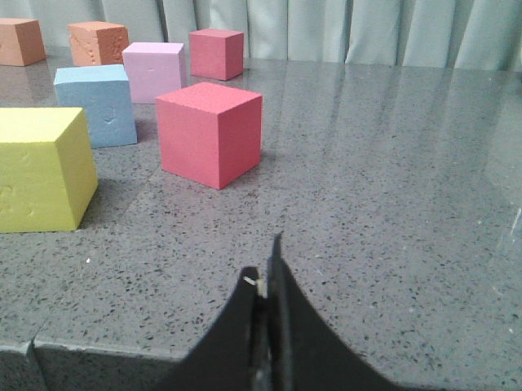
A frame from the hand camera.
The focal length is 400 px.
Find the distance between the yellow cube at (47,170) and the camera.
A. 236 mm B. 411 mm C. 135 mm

A.

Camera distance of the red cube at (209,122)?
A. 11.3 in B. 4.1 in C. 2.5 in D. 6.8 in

A.

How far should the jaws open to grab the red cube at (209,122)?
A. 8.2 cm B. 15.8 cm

A.

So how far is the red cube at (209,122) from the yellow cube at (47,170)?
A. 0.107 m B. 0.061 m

A.

